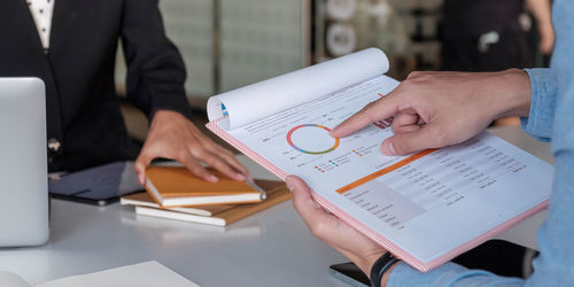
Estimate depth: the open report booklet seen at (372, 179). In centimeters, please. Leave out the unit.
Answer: 101
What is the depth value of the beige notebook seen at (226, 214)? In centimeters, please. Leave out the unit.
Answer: 125
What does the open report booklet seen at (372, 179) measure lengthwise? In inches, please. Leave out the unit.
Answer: 12
